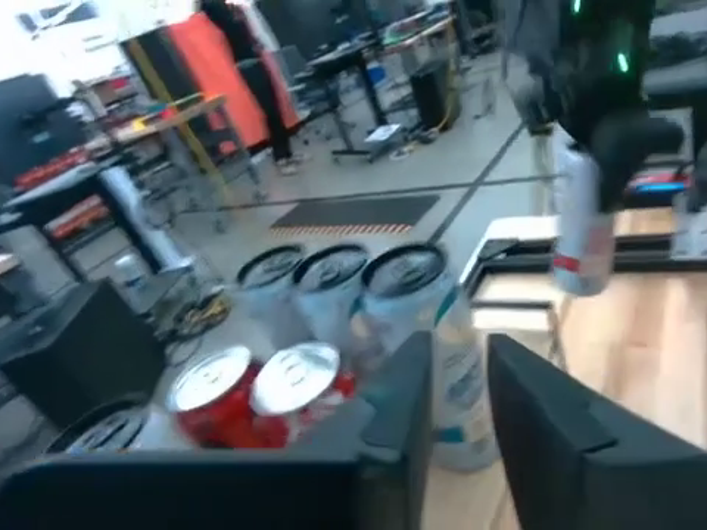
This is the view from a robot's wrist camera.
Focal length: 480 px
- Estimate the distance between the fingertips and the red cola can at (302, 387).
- About 17.5cm.
